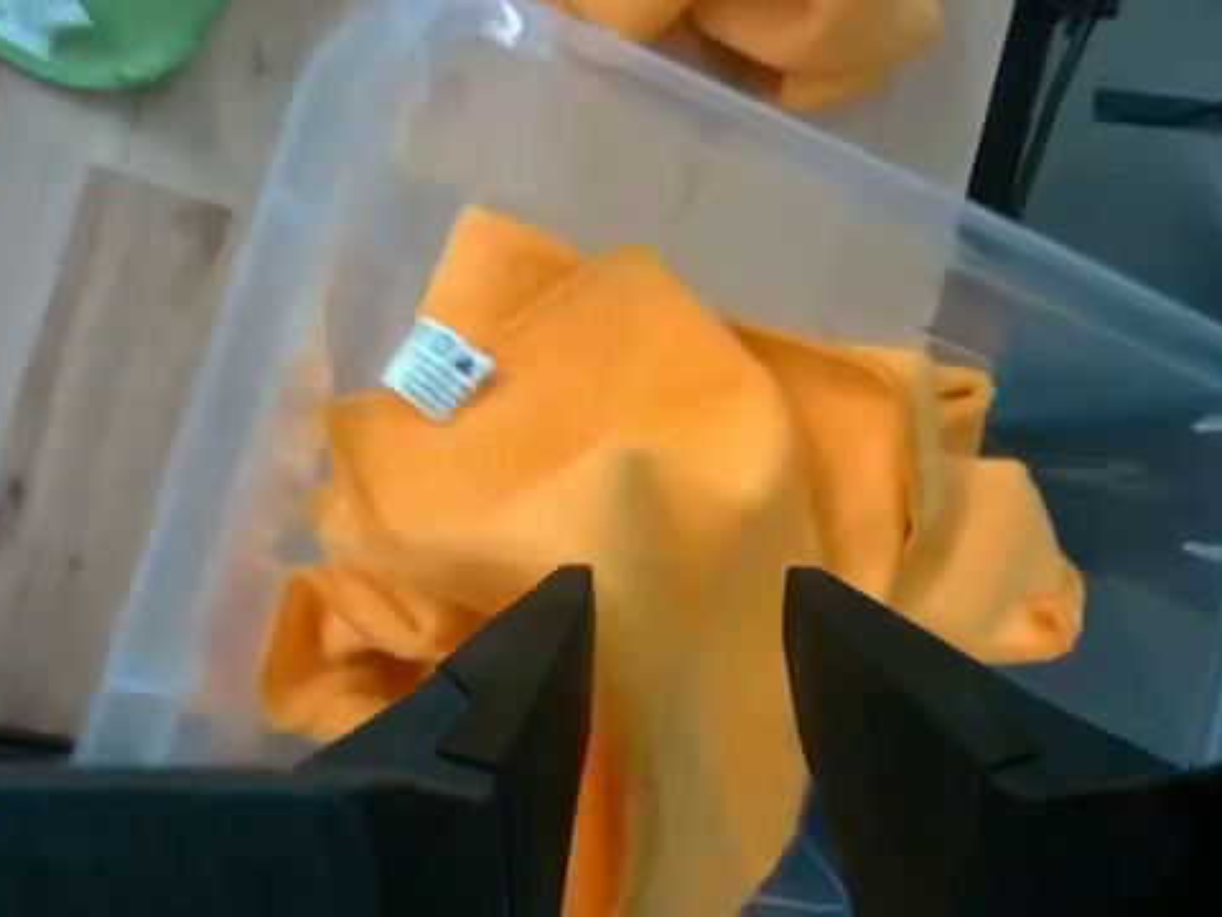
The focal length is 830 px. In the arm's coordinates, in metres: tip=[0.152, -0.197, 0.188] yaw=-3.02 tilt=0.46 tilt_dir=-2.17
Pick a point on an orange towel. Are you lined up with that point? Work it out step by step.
Orange towel: at (818, 49)
Going straight down, the gripper lands at: (483, 514)
Gap right in the picture ≈ 0.106 m
Gap up in the picture ≈ 0.159 m
Picture right, in the arm's axes = (cos(yaw), sin(yaw)) = (cos(-3.02), sin(-3.02)) = (-0.993, -0.121)
Picture up, in the arm's axes = (-sin(yaw), cos(yaw)) = (0.121, -0.993)
Move = gap right × picture right + gap up × picture up = 0.106 × (-0.993, -0.121) + 0.159 × (0.121, -0.993) = (-0.086, -0.171) m
Target = tip + move = (0.152, -0.197) + (-0.086, -0.171) = (0.066, -0.368) m
Length of the move = √((-0.086)² + (-0.171)²) = 0.191 m
Lined up (within 0.02 m)? 0.191 ≥ 0.02, so no
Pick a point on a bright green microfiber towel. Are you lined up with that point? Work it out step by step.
Bright green microfiber towel: at (90, 42)
Going straight down, the gripper lands at: (483, 514)
Gap right in the picture ≈ -0.123 m
Gap up in the picture ≈ 0.151 m
Picture right, in the arm's axes = (cos(yaw), sin(yaw)) = (cos(-3.02), sin(-3.02)) = (-0.993, -0.121)
Picture up, in the arm's axes = (-sin(yaw), cos(yaw)) = (0.121, -0.993)
Move = gap right × picture right + gap up × picture up = -0.123 × (-0.993, -0.121) + 0.151 × (0.121, -0.993) = (0.140, -0.135) m
Target = tip + move = (0.152, -0.197) + (0.140, -0.135) = (0.292, -0.332) m
Length of the move = √(0.140² + (-0.135)²) = 0.194 m
Lined up (within 0.02 m)? 0.194 ≥ 0.02, so no
